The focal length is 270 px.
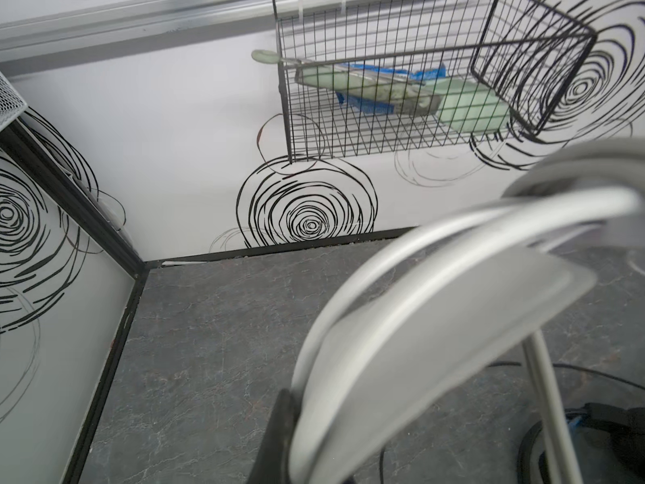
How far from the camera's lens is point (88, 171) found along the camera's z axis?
475mm

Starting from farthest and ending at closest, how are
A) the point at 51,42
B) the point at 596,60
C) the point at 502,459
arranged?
the point at 596,60, the point at 502,459, the point at 51,42

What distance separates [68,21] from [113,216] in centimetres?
35.9

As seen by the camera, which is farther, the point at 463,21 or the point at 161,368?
the point at 161,368

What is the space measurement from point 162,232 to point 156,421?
0.358 metres

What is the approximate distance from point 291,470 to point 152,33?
16.87 inches

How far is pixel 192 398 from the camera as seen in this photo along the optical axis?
1.400ft

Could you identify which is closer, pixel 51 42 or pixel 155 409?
pixel 51 42

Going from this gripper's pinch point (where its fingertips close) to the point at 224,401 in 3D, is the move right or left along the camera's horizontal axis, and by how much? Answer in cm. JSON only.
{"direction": "left", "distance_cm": 15.2}

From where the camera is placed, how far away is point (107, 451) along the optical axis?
0.384m

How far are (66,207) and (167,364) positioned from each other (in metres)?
0.325

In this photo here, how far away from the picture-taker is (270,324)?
50.1 centimetres

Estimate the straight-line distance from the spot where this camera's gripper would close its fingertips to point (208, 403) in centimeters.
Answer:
42.1

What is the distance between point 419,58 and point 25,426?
75.0 cm

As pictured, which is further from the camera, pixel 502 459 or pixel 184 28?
pixel 502 459

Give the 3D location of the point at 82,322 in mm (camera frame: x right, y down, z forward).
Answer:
(-454, 143, 471)

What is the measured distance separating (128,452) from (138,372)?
0.112 m

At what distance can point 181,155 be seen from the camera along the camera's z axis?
1.556ft

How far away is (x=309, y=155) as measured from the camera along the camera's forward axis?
1.658 ft

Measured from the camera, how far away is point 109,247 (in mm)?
544

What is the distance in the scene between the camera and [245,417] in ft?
1.343

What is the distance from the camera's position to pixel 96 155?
45.6 centimetres

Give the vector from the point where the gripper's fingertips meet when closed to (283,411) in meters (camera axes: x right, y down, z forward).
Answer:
(-0.003, -0.005, -0.014)

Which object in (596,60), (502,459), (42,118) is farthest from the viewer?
(596,60)

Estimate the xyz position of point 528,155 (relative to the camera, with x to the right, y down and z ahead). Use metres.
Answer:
(0.397, -0.157, 0.562)

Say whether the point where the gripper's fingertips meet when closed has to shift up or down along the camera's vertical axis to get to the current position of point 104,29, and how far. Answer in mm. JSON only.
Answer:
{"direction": "up", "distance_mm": 290}

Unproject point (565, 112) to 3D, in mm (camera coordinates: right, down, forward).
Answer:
(419, -209, 508)
